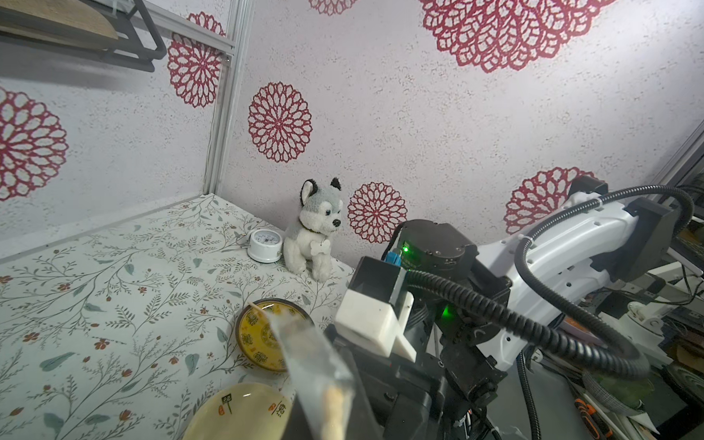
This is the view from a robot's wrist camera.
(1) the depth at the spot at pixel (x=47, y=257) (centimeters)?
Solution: 43.4cm
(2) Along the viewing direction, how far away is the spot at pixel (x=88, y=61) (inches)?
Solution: 16.9in
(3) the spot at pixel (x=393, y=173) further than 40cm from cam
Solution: Yes
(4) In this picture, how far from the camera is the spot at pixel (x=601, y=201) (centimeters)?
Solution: 33.7cm
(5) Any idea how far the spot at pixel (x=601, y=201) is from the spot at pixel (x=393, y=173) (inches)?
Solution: 17.2in
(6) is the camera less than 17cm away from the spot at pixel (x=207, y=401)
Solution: No
